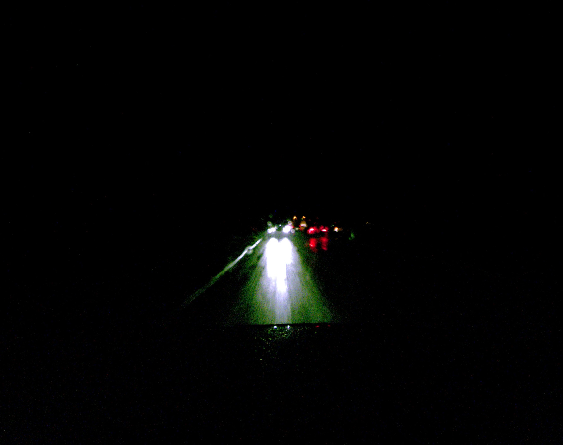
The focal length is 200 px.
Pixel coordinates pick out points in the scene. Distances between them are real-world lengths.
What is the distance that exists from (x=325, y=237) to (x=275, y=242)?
704 cm

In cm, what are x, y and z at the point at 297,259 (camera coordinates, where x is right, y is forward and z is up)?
(68, 908, -159)

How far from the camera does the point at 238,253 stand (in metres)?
10.2

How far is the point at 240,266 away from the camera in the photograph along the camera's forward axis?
7.77 m

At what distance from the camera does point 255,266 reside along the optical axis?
25.5 feet

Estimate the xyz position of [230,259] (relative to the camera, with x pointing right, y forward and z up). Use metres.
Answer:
(-2.30, 8.65, -1.50)

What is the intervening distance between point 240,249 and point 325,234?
9.94m

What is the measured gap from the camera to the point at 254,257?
9.83m

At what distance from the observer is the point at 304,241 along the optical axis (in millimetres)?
18210

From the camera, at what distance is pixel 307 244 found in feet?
50.0

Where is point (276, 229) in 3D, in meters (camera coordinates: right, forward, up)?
(-0.74, 23.52, -0.60)

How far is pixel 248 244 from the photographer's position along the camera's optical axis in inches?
572

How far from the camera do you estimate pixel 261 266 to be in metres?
7.73

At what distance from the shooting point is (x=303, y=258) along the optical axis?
9260 millimetres
